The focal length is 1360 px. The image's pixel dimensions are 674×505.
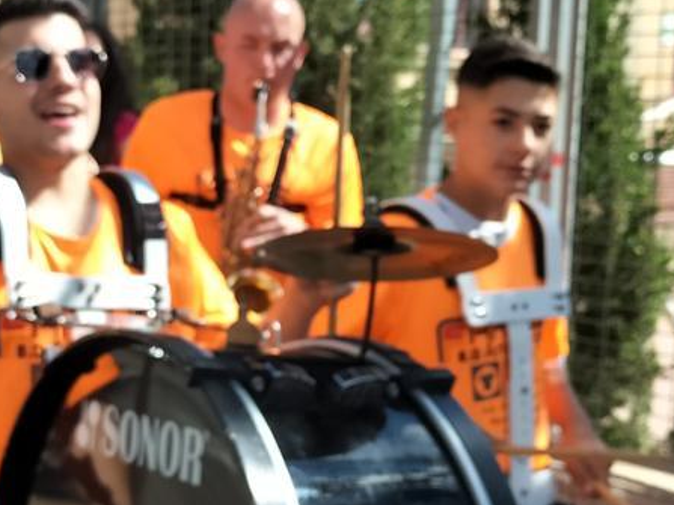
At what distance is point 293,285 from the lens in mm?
2430

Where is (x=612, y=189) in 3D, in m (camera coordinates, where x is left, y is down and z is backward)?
(-0.91, -0.21, -4.72)

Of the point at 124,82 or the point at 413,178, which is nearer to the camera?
the point at 124,82

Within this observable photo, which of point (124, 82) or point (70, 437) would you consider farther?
point (124, 82)

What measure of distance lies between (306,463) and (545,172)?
9.33ft

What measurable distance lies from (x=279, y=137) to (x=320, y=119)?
7.8 inches

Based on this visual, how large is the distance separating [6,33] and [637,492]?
2473mm

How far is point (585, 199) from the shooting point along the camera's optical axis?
4.73 metres

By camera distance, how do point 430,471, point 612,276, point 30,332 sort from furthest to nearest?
1. point 612,276
2. point 30,332
3. point 430,471

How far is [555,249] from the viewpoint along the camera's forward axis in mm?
3240

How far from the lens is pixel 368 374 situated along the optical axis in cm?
182

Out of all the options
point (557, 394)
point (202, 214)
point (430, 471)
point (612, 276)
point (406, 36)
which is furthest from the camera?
point (406, 36)

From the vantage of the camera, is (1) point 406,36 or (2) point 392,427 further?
(1) point 406,36

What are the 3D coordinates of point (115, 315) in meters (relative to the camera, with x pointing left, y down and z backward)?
(0.37, 0.11, -2.24)

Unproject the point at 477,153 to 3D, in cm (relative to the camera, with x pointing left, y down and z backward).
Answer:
(-31, -22, -313)

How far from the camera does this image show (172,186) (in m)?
3.94

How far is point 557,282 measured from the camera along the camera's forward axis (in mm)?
3193

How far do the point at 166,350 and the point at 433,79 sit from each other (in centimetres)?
348

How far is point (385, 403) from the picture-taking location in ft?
6.03

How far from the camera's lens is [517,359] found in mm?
3035

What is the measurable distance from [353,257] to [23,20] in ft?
2.74

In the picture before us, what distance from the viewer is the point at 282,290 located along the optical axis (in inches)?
97.0

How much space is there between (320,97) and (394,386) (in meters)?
3.95
